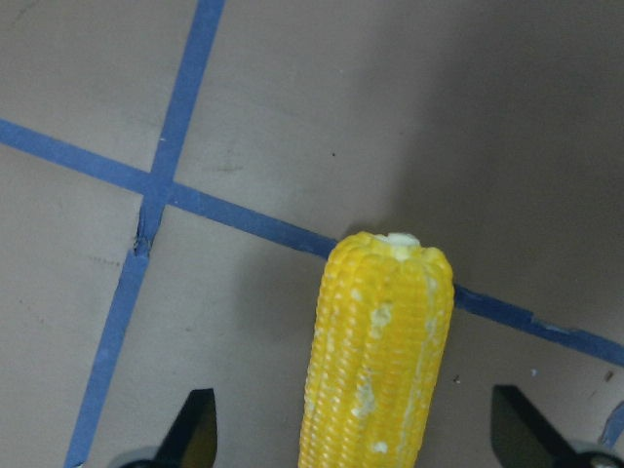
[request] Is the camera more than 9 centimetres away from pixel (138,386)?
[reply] yes
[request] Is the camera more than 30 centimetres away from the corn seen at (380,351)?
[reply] no
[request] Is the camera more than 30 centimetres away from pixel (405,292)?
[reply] no
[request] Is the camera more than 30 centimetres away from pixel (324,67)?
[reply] no
